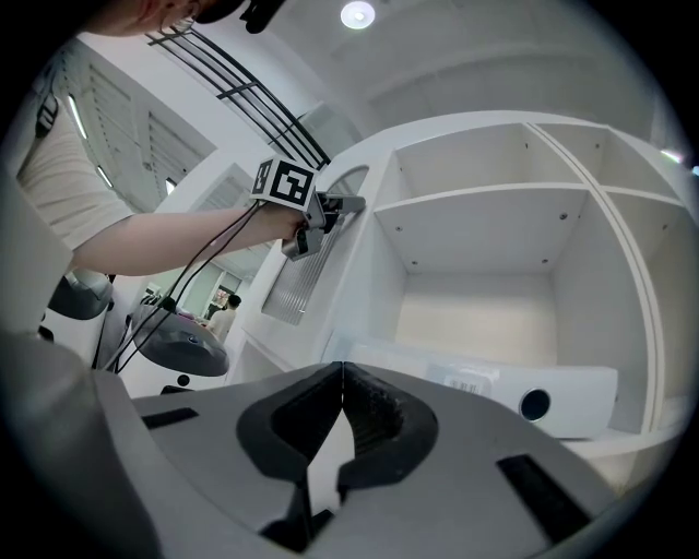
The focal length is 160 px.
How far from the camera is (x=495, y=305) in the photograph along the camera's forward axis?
0.992 feet

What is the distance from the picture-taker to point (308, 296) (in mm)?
290

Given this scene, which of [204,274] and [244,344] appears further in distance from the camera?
[204,274]

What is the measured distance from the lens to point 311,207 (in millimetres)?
235

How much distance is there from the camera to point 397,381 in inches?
3.08

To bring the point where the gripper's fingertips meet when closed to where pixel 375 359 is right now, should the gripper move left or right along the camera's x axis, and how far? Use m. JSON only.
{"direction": "right", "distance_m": 0.036}

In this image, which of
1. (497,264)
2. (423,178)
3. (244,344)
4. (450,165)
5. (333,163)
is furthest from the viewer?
(333,163)

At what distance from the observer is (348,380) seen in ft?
0.313

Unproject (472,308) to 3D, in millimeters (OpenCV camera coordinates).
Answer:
(290, 67, 332)

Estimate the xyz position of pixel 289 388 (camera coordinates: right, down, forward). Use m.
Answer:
(-0.029, 0.053, 0.070)

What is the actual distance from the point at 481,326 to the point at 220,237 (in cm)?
51.3

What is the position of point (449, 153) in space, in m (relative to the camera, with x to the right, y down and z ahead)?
(0.302, -0.379, 0.377)

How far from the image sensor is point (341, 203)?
274mm

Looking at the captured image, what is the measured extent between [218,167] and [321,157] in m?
1.599

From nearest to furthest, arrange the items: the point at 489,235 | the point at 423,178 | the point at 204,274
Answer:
the point at 489,235, the point at 423,178, the point at 204,274

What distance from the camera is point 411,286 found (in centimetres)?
45.1

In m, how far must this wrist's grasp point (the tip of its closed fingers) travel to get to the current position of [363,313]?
0.184

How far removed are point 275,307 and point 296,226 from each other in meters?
0.182

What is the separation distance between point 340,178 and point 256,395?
0.708m

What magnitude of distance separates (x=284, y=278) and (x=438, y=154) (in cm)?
57.1

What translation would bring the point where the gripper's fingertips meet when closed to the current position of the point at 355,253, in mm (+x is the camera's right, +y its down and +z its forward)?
(18, -97, 167)

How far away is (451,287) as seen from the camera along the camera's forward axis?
0.384m

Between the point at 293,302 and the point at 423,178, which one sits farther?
the point at 423,178

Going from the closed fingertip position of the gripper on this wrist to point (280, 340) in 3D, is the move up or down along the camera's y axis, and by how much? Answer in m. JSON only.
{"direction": "down", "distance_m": 0.053}

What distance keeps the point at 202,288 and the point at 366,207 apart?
6696 mm

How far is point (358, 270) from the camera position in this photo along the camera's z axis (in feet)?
0.909
